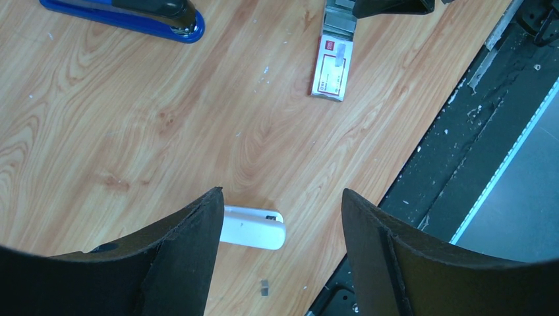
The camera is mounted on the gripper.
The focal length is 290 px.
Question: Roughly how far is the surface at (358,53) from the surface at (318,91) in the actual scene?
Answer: It's about 0.072 m.

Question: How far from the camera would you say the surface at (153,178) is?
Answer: 0.320 m.

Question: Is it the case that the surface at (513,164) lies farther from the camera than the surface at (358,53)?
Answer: yep

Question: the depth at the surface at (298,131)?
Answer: It's 0.340 m away.

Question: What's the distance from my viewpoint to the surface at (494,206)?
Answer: The surface at (494,206) sits about 0.397 m away.

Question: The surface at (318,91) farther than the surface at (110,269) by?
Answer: 0.275 m behind.

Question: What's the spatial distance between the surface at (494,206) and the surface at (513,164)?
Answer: Just about 0.063 m.

